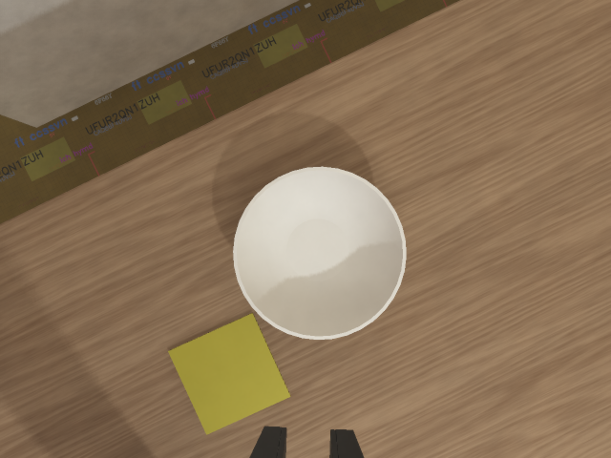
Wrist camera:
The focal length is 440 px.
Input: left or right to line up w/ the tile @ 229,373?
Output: left
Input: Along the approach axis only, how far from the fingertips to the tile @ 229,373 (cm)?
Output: 29.9 centimetres
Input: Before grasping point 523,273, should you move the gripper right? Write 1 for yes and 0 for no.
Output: 1
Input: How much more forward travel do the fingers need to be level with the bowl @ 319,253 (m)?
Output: 0.302 metres
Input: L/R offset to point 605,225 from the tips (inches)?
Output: 11.4 inches to the right
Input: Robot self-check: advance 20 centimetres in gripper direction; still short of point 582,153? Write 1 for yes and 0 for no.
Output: 1
